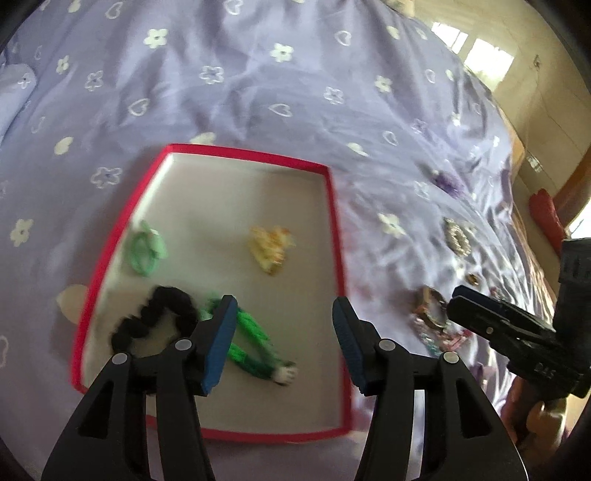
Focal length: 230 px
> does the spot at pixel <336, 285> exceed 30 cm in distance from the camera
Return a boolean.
false
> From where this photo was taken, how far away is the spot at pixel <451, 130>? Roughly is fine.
44 cm
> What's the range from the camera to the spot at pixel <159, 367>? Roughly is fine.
6 cm
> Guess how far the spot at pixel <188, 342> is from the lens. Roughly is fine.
8 cm
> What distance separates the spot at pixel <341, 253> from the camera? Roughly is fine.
20 cm
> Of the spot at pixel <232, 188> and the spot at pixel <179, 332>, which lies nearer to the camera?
the spot at pixel <179, 332>
